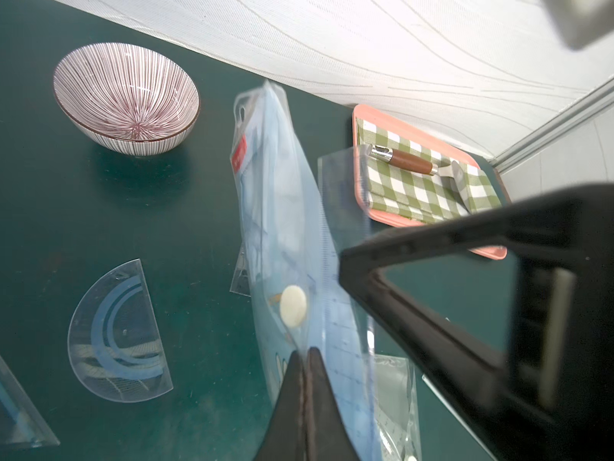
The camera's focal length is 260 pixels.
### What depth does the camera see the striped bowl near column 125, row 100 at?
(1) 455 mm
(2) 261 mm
2

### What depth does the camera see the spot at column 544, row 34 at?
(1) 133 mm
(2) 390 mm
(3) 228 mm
2

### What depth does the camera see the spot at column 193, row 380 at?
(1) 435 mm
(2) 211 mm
2

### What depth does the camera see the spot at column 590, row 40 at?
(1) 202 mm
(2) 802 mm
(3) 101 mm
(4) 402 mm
4

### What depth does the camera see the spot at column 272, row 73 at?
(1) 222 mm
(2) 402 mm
2

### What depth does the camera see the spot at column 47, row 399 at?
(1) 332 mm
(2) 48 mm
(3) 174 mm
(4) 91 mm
3

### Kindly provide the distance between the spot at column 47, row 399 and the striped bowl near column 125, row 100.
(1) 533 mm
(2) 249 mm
2

